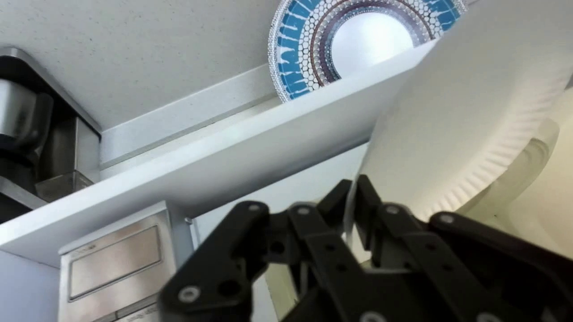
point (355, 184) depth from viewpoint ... 16.0 cm
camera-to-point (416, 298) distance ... 8.7 cm
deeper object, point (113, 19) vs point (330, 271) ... point (113, 19)
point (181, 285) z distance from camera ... 8.8 cm
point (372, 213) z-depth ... 13.5 cm
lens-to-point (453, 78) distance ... 16.2 cm
